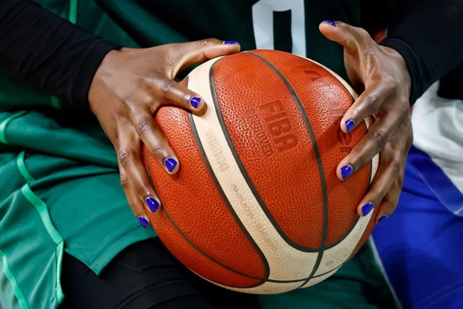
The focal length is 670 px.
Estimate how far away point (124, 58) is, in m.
0.736
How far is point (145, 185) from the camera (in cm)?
67.1
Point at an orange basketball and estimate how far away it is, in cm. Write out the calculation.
Pixel: (262, 174)
Edge pixels: (258, 292), (266, 50)
Size in pixels = sqrt((266 - 258)**2 + (292 - 50)**2) = 242 px
True size ~ 23.2 cm
Distance = focal length * true size / size in pixels = 670 * 23.2 / 242 = 64.2 cm
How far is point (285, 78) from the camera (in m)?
0.657
